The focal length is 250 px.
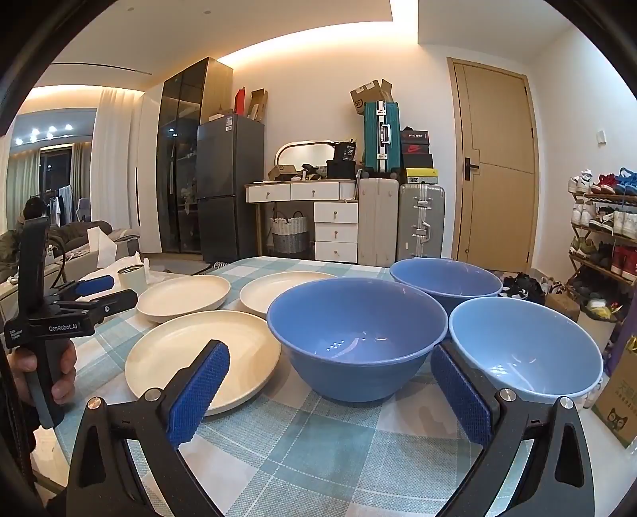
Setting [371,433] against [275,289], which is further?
[275,289]

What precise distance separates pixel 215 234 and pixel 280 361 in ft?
8.559

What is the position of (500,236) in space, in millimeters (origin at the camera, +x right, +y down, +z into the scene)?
(2045, -474, 2378)

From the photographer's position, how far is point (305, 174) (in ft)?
7.300

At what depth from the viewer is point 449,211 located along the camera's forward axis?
247.0cm

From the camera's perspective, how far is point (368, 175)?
2.038 meters

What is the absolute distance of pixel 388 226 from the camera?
2.050 metres

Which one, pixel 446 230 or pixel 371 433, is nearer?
pixel 371 433

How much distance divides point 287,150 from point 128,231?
188.4 cm

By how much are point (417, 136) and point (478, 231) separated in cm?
131.8

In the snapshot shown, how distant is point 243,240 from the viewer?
99.71 inches

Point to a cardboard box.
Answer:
(617,402)

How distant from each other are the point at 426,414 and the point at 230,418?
20.6 cm

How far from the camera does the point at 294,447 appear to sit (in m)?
0.182

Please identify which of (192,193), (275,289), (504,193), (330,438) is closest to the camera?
(330,438)

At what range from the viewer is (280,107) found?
8.142ft

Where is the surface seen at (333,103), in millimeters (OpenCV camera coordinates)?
(40, -2020, 2323)

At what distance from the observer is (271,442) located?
0.185 meters
